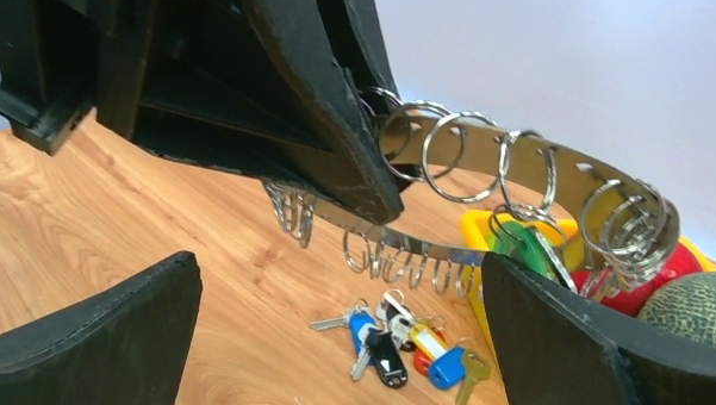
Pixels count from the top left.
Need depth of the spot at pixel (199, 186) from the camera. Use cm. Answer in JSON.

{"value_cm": 52.4}

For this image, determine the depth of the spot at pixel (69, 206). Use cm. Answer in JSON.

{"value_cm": 45.7}

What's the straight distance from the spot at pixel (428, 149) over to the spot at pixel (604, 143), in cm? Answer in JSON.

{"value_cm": 62.6}

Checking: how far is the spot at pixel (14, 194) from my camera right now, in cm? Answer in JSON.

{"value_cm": 45.3}

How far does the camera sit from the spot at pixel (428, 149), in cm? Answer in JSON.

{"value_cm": 13.4}

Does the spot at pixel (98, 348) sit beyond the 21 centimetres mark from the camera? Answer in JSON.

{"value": false}

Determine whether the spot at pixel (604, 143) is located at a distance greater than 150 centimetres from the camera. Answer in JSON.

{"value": false}

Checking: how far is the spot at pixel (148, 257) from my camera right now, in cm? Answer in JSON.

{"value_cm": 42.7}

